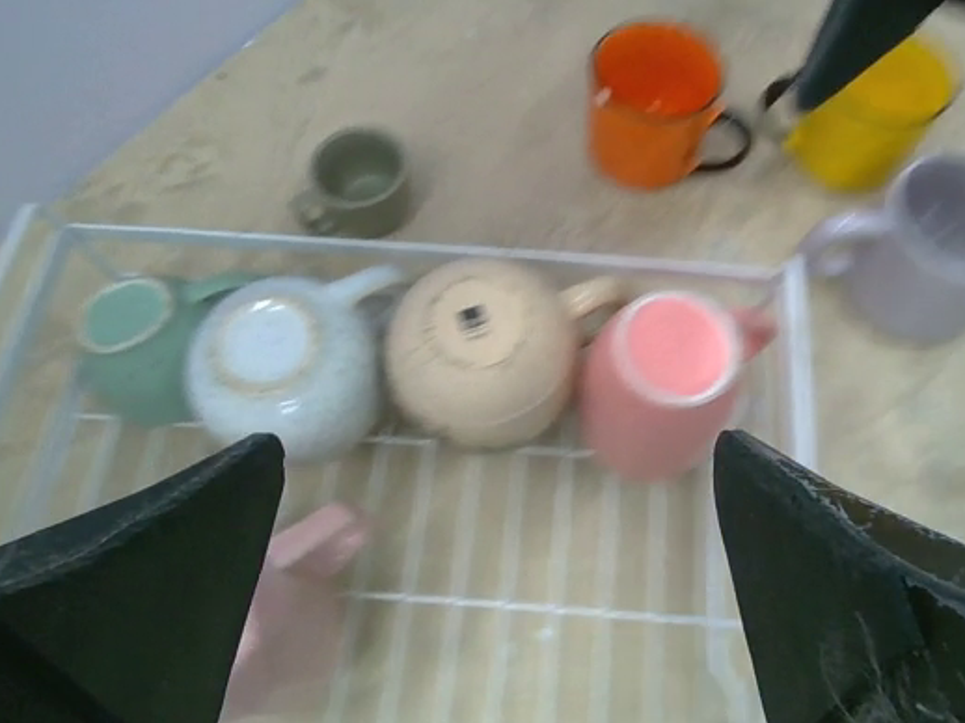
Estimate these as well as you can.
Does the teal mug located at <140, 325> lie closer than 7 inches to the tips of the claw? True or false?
False.
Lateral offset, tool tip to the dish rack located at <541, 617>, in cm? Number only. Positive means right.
1.1
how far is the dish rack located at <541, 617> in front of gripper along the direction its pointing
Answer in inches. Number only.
3.0
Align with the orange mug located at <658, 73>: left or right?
right
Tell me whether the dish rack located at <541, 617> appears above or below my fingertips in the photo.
Below.
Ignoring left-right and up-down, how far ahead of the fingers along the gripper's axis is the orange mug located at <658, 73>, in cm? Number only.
40.2
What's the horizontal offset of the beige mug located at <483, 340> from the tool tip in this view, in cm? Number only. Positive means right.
-1.6
